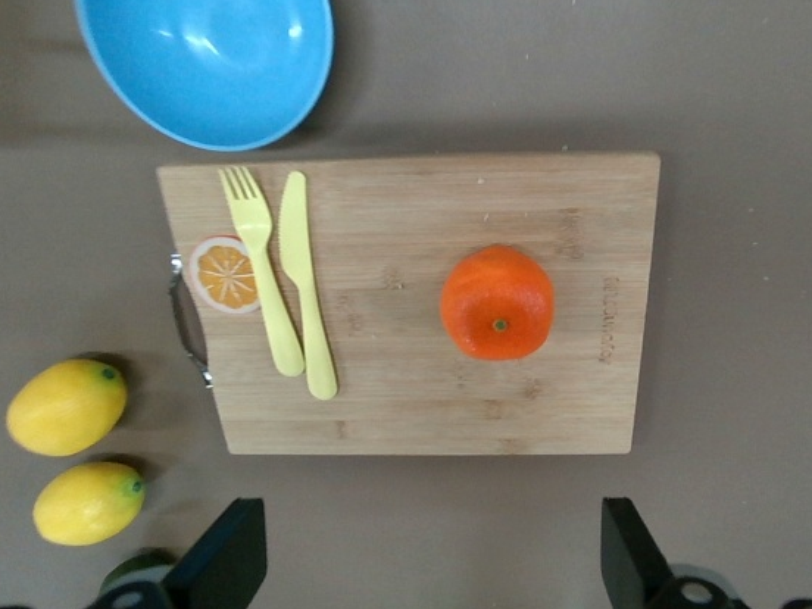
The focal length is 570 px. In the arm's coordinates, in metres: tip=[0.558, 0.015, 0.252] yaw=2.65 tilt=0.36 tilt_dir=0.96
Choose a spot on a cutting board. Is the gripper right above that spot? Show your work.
Cutting board: pixel (393, 221)
Spot straight below the gripper: (469, 230)
Gap right in the image: about -0.051 m
Gap up in the image: about 0.007 m
Image right, in the arm's axes = (cos(yaw), sin(yaw)) = (cos(2.65), sin(2.65)) = (-0.882, 0.472)
Image up, in the arm's axes = (-sin(yaw), cos(yaw)) = (-0.472, -0.882)
Move = gap right * image right + gap up * image up = -0.051 * (-0.882, 0.472) + 0.007 * (-0.472, -0.882) = (0.042, -0.030) m
New position = tip + move = (0.558, 0.015) + (0.042, -0.030) = (0.600, -0.015) m
Distance to move = sqrt(0.042^2 + (-0.030)^2) = 0.052 m
Lined up (within 0.02 m)? 0.052 >= 0.02, so no
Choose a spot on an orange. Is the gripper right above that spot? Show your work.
Orange: pixel (497, 296)
Spot straight below the gripper: (469, 230)
Gap right in the image: about 0.019 m
Gap up in the image: about -0.022 m
Image right, in the arm's axes = (cos(yaw), sin(yaw)) = (cos(2.65), sin(2.65)) = (-0.882, 0.472)
Image up, in the arm's axes = (-sin(yaw), cos(yaw)) = (-0.472, -0.882)
Move = gap right * image right + gap up * image up = 0.019 * (-0.882, 0.472) + (-0.022) * (-0.472, -0.882) = (-0.006, 0.028) m
New position = tip + move = (0.558, 0.015) + (-0.006, 0.028) = (0.552, 0.043) m
Distance to move = sqrt((-0.006)^2 + 0.028^2) = 0.029 m
Lined up (within 0.02 m)? 0.029 >= 0.02, so no
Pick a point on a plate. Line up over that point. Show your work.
Plate: pixel (206, 30)
Spot straight below the gripper: (469, 230)
Gap right in the image: about -0.155 m
Gap up in the image: about 0.126 m
Image right, in the arm's axes = (cos(yaw), sin(yaw)) = (cos(2.65), sin(2.65)) = (-0.882, 0.472)
Image up, in the arm's axes = (-sin(yaw), cos(yaw)) = (-0.472, -0.882)
Move = gap right * image right + gap up * image up = -0.155 * (-0.882, 0.472) + 0.126 * (-0.472, -0.882) = (0.077, -0.184) m
New position = tip + move = (0.558, 0.015) + (0.077, -0.184) = (0.635, -0.169) m
Distance to move = sqrt(0.077^2 + (-0.184)^2) = 0.199 m
Lined up before the move (within 0.02 m)? 0.199 >= 0.02, so no
